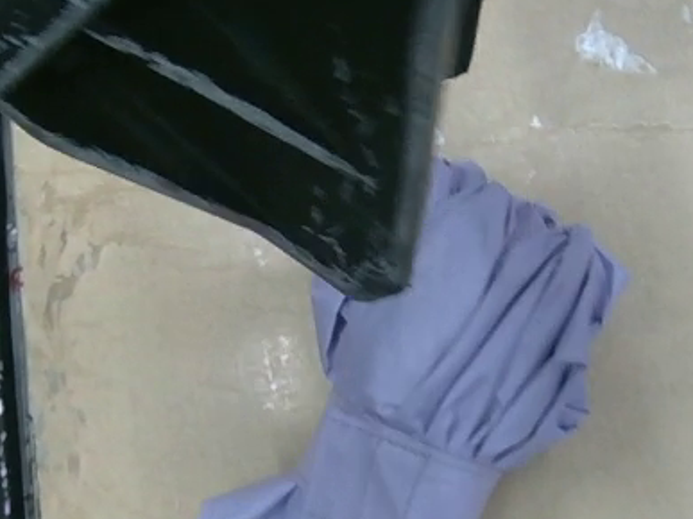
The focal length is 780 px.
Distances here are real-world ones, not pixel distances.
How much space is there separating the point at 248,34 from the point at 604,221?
0.194 metres

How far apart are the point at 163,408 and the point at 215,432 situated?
0.081ft

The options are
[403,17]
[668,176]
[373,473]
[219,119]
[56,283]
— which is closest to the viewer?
[403,17]

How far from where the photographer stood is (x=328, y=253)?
139 mm

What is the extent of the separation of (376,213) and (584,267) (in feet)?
0.347

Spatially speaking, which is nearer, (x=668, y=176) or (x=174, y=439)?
(x=668, y=176)

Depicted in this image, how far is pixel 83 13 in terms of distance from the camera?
9.0 cm

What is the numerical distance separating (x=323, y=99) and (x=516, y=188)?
0.598 ft

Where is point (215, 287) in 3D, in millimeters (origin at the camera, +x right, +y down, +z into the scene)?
(-52, 11, 305)

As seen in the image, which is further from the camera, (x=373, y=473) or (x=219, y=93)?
(x=373, y=473)

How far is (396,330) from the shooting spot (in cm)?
21.5

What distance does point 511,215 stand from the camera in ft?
0.708

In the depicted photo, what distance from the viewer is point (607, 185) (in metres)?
0.274

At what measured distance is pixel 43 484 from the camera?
12.00 inches

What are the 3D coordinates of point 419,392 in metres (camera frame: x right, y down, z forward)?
(0.019, 0.036, 0.210)

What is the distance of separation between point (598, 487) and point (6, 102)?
21.5 centimetres

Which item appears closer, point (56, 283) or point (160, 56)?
point (160, 56)

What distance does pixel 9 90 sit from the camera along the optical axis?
0.337 feet

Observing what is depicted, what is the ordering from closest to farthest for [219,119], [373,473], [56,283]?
[219,119] → [373,473] → [56,283]

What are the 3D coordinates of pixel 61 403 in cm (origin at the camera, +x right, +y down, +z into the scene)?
(-11.9, 6.0, 31.2)

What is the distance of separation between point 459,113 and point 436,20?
7.96 inches

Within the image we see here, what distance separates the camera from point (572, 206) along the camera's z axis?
0.903ft

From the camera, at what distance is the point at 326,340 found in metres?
0.255
